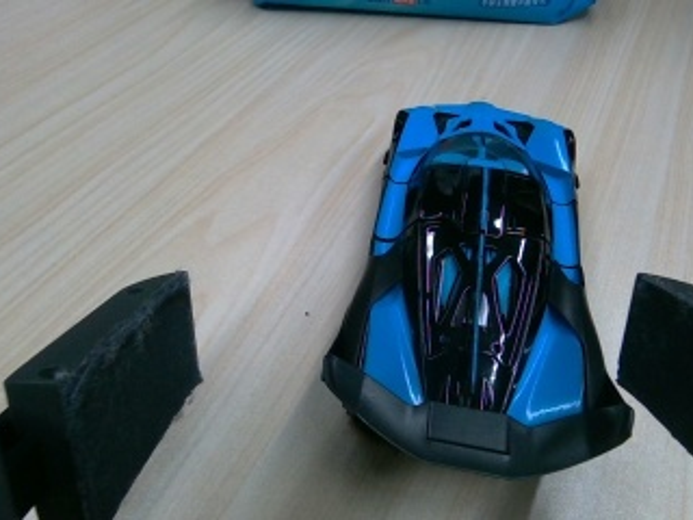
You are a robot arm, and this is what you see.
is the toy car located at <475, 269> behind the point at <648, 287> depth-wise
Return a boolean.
true
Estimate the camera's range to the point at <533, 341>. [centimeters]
11.5 cm
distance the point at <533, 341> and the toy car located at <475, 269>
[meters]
0.023 m
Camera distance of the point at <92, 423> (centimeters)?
6.2 cm
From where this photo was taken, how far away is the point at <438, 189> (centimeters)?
14.3 cm
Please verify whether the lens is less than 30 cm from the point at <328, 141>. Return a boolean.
true
